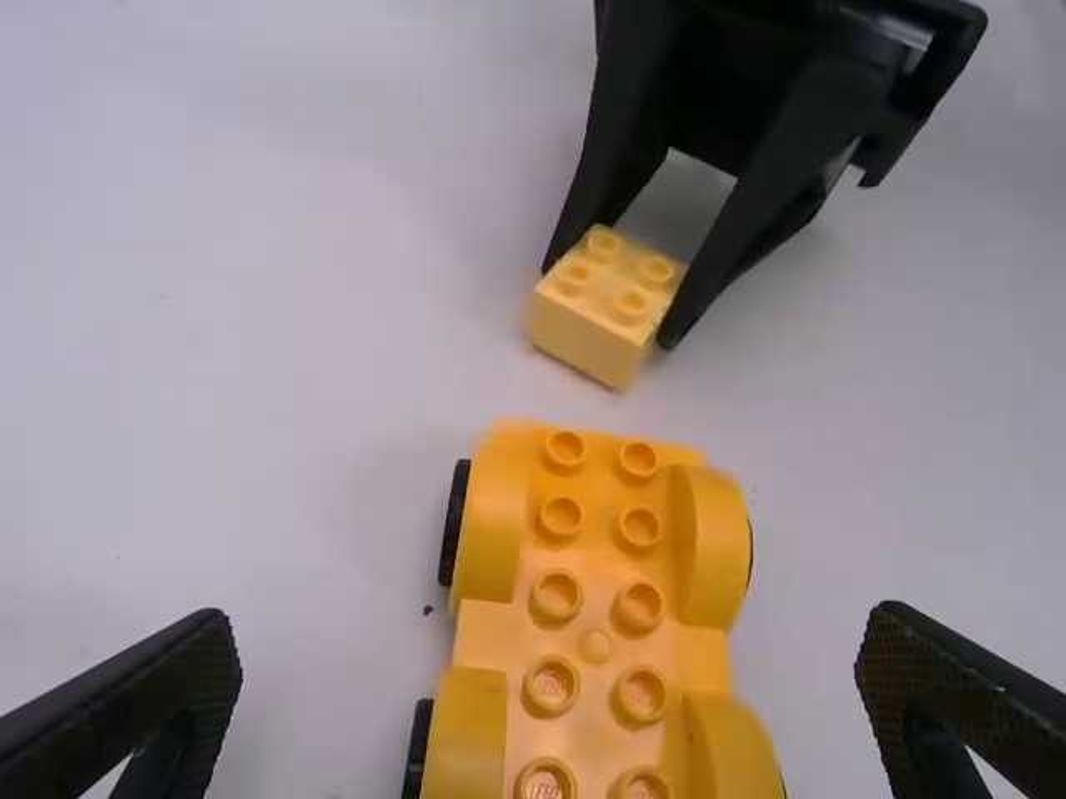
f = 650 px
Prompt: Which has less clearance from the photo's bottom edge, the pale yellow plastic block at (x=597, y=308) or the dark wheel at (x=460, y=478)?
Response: the dark wheel

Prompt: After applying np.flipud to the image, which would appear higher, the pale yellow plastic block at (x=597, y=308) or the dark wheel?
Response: the dark wheel

